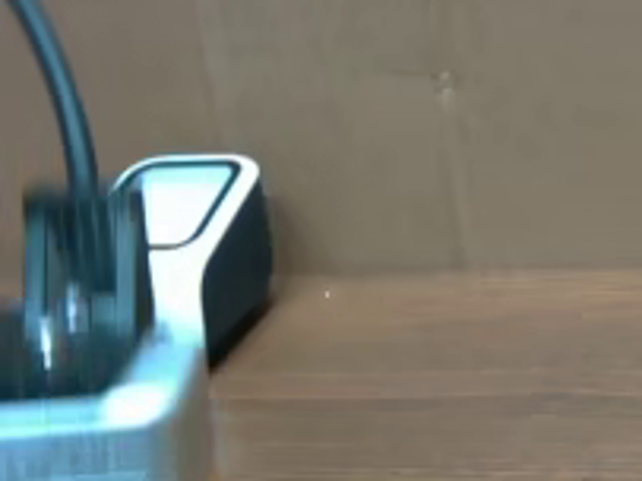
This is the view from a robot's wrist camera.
<question>Depth ordering question: pixel (358,7) in front of pixel (1,156) relative to the camera?</question>
<answer>Yes.</answer>
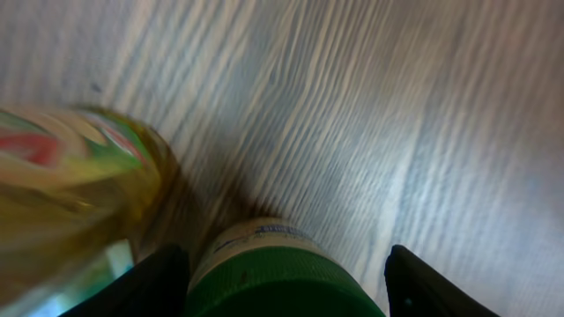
<question>Depth ordering question: pixel (134,90) in front of pixel (530,202) relative to the camera?</question>
<answer>Yes.</answer>
